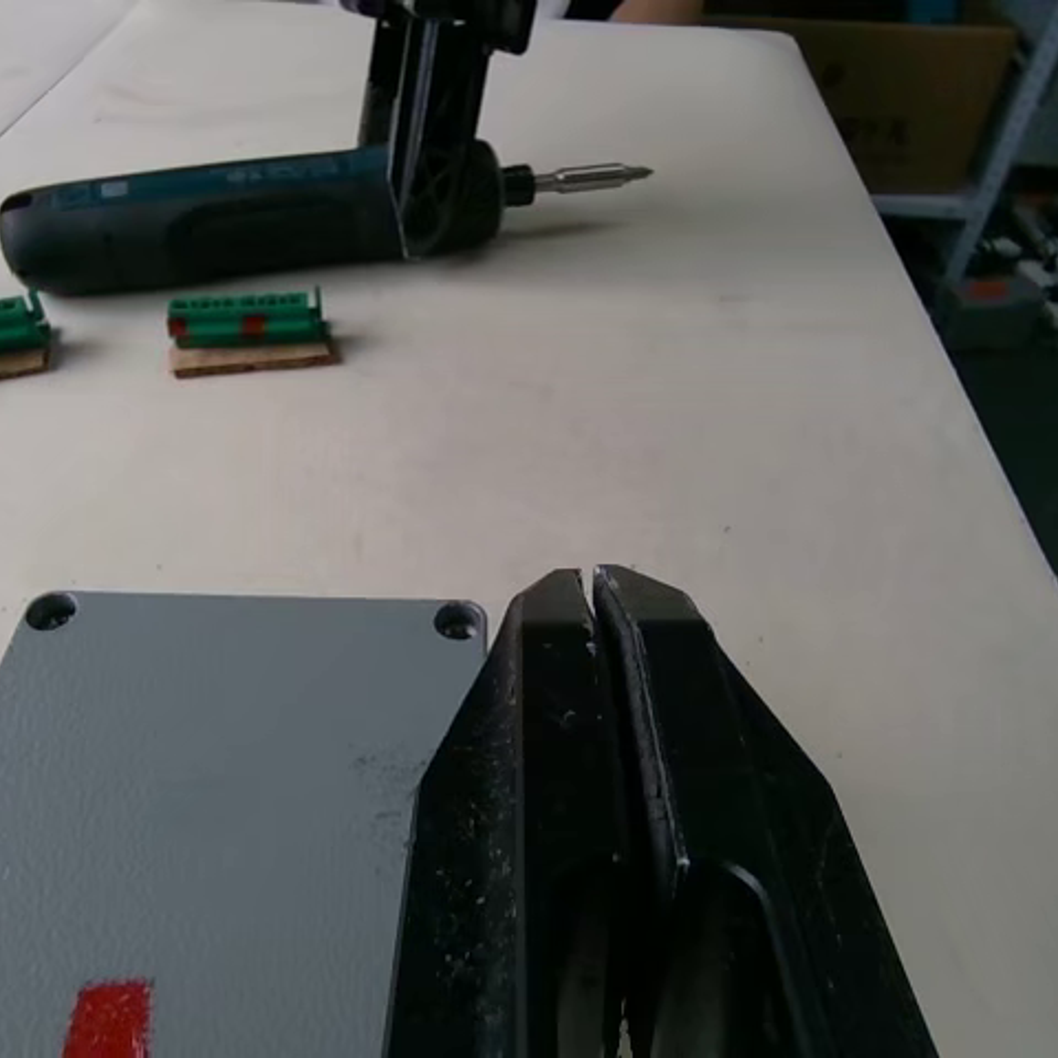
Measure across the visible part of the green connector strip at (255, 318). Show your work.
True span ~ 4.6 cm
Endpoints: (168, 323), (319, 315)
Span in pixels = sqrt((319 - 168)**2 + (323 - 315)**2) = 151 px
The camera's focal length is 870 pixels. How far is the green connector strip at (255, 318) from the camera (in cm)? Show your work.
Distance from the camera = focal length * true span / span in pixels = 870 * 4.6 / 151 = 26.5 cm
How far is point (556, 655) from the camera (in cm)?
7.2
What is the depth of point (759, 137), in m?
0.399
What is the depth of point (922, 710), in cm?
19.5
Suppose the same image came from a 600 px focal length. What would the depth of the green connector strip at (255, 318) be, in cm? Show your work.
Distance from the camera = focal length * true span / span in pixels = 600 * 4.6 / 151 = 18.3 cm
